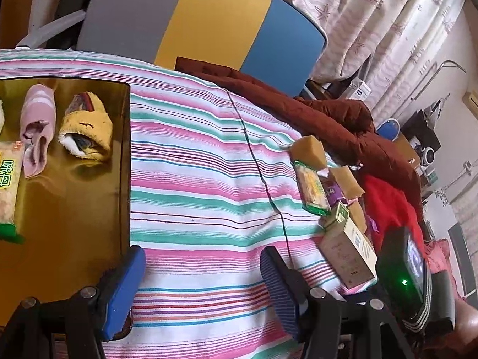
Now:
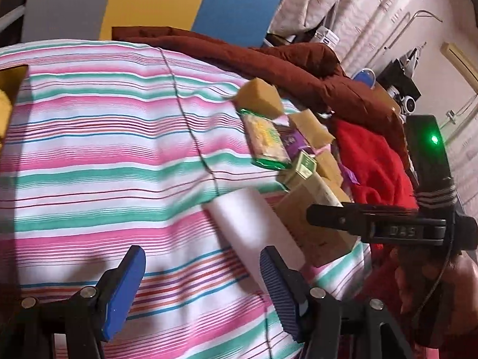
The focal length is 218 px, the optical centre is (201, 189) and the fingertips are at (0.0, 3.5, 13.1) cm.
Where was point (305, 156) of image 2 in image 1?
[341, 205]
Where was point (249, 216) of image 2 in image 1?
[303, 251]
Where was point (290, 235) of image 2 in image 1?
[329, 267]
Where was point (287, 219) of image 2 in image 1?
[327, 254]
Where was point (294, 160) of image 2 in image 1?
[333, 208]
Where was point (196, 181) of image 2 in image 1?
[268, 219]
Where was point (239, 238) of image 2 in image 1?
[298, 268]
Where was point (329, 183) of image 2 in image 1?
[358, 228]
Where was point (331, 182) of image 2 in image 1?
[359, 228]
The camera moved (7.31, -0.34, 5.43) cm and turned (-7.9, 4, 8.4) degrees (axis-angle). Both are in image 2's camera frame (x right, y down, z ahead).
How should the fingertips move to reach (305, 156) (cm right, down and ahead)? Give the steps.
In image 1: (341, 205)
Lens distortion: too large to triangulate
Estimated depth ≈ 29.9 cm
Right of the camera ≈ 15.5 cm
Down from the camera ≈ -5.0 cm
From the fingertips = (right, down, depth) - fingertips = (15.5, -5.0, 29.9) - (0.0, 3.5, 13.1) = (15.5, -8.5, 16.8) cm
Is that point where the fingertips would close? no
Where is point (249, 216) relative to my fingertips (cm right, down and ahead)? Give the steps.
In image 1: (303, 251)
Lens distortion: too large to triangulate
Estimated depth ≈ 19.7 cm
Right of the camera = (x - centre x) · depth / focal length = (249 - 201) · 19.7 / 218 = 4.3 cm
Down from the camera = (y - centre y) · depth / focal length = (216 - 189) · 19.7 / 218 = 2.4 cm
From the fingertips = (right, down, depth) - fingertips = (4.3, 2.4, 19.7) - (0.0, 3.5, 13.1) = (4.3, -1.1, 6.6) cm
Is that point where the fingertips would close? no
